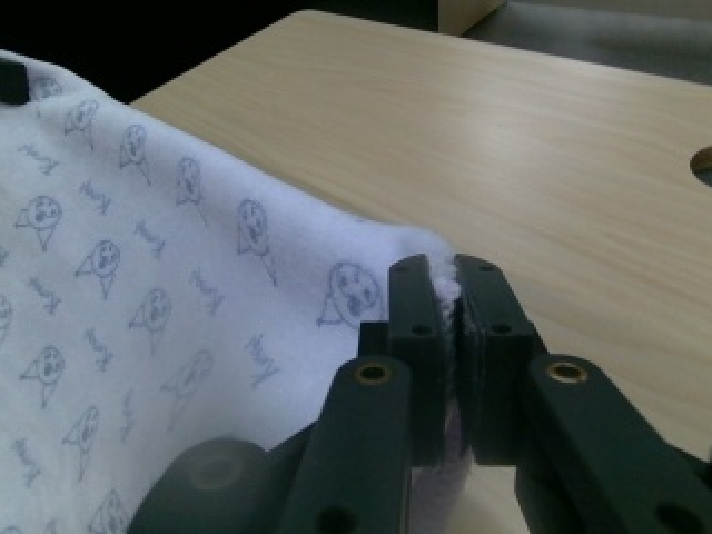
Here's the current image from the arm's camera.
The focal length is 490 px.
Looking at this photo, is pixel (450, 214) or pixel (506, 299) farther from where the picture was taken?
Pixel (450, 214).
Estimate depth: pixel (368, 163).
37.2 cm.
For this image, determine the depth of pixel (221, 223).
19.8 cm.
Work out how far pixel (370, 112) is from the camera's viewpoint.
42.3 cm.
